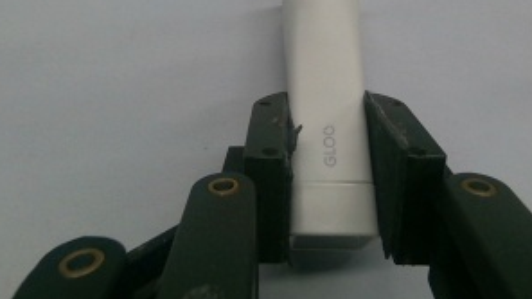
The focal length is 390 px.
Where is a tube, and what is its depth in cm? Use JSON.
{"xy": [326, 85], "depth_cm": 8.9}
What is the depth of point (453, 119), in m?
0.124
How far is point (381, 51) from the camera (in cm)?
13.6
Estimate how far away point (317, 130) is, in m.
0.086
